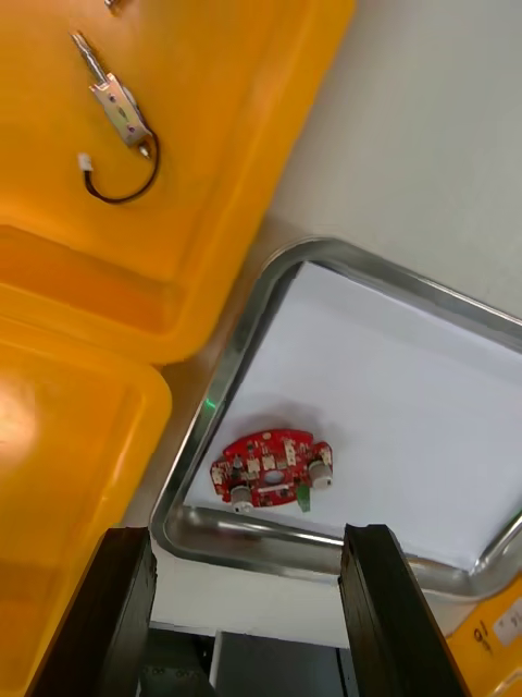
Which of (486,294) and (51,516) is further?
(51,516)

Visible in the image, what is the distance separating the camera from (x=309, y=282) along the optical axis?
0.883 feet

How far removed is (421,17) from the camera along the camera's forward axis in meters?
0.22

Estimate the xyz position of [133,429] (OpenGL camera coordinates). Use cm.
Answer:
(-6.2, -4.8, -22.4)

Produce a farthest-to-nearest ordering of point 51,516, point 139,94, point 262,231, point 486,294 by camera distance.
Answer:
point 51,516, point 486,294, point 262,231, point 139,94

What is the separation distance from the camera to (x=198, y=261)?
0.666 ft

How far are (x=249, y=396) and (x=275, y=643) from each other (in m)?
0.37

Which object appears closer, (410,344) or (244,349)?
(244,349)

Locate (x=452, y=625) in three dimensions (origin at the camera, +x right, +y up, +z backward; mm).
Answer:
(223, -317, -465)

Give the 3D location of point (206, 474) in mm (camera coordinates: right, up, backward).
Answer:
(-34, -103, -323)

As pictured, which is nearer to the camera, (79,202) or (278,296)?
(79,202)

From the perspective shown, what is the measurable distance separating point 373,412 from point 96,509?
0.20 meters

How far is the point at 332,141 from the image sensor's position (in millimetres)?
240

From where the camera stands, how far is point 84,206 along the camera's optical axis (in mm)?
236

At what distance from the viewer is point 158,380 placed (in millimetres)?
213

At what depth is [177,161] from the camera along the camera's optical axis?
23.2cm

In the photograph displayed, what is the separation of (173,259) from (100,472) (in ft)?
0.50

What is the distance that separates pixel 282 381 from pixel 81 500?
179 mm

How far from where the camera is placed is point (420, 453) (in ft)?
1.13

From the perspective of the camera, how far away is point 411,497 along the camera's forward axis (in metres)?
0.37

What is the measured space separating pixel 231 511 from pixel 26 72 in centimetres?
31.8

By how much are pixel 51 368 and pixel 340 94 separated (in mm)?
237

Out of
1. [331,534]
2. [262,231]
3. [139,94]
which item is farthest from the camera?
[331,534]
